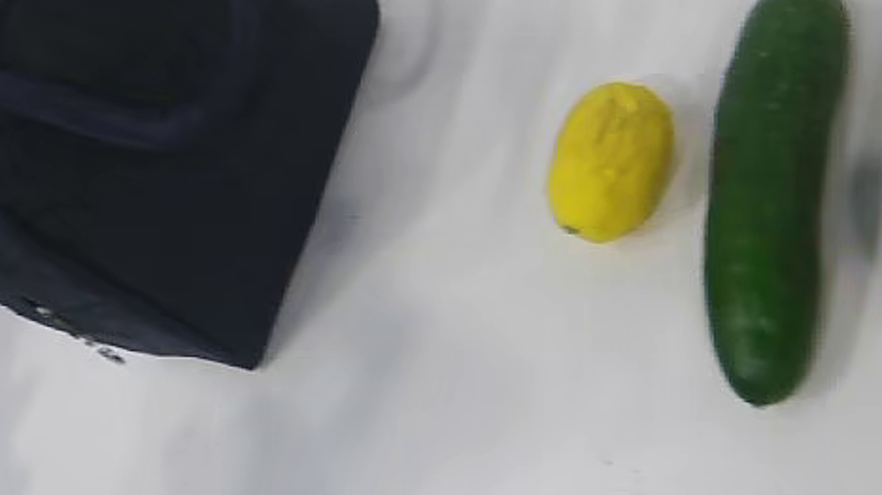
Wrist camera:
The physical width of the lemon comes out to 1.9 in.
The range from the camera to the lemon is 14.8 in.
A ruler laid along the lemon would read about 2.7 in.
